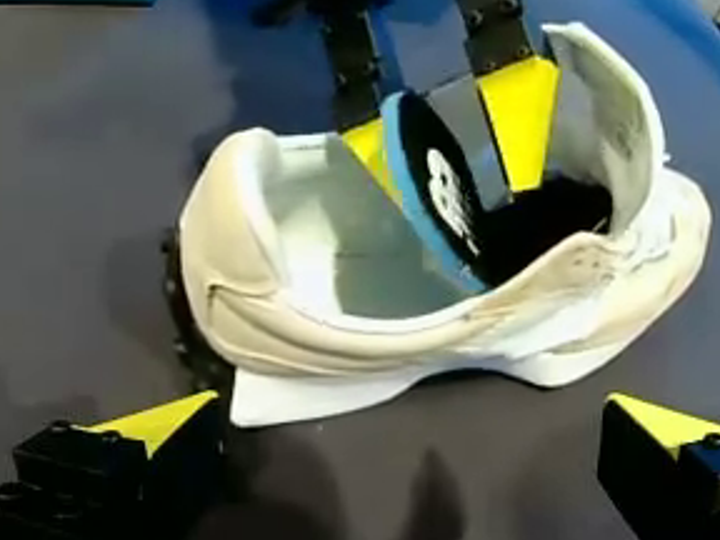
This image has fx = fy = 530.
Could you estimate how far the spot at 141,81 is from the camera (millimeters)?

303 millimeters.

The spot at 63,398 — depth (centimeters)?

20.9 centimeters.

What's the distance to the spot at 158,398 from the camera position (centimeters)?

22.0 centimeters.

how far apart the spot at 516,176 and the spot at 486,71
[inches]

1.3 inches.

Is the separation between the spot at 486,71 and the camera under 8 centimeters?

No.

